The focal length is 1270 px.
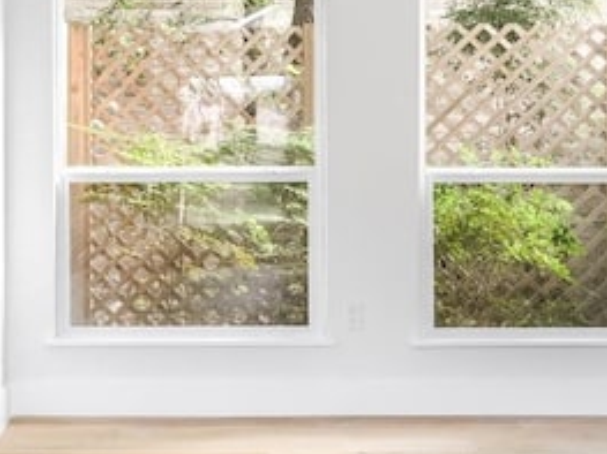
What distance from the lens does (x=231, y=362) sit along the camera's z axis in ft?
18.7

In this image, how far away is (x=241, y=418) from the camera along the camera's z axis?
18.6 feet

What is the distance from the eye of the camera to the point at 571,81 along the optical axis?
18.8 feet

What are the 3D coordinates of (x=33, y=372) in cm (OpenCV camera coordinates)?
(-120, 65, 566)

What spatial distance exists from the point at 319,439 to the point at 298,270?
80 cm

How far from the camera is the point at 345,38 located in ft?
18.3

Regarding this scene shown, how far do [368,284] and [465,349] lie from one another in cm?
51

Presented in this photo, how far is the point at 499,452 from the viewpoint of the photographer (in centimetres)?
514

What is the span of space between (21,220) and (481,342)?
6.90ft

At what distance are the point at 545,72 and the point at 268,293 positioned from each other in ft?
5.20

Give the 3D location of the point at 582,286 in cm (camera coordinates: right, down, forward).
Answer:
(124, 26, 580)

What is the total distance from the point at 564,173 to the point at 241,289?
1.53m

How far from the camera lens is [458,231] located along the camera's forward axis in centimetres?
574

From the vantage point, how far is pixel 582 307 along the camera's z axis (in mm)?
5808

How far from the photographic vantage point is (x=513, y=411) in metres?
5.74

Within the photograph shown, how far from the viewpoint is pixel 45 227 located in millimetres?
5614

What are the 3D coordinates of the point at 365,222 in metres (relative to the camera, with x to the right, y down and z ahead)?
(0.27, -0.02, 5.64)

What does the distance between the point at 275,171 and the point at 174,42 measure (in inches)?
29.0
